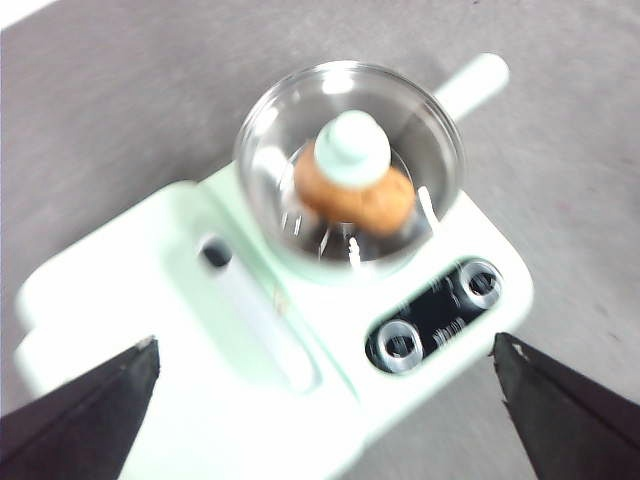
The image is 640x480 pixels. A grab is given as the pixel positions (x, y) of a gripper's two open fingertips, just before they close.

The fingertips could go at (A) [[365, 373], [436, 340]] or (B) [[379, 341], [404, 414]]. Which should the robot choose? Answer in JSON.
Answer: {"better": "A", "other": "finger_hits_object"}

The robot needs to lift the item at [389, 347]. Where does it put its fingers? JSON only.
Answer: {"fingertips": [[364, 345], [432, 355]]}

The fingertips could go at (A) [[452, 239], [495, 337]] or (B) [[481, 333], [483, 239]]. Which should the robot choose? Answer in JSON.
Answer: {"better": "B", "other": "blocked"}

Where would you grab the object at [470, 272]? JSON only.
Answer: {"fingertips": [[473, 250], [481, 321]]}

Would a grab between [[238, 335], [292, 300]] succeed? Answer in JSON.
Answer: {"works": true}

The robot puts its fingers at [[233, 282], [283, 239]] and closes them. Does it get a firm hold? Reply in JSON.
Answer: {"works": false, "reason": "finger_hits_object"}

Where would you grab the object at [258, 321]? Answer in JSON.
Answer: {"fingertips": [[235, 333], [289, 292]]}

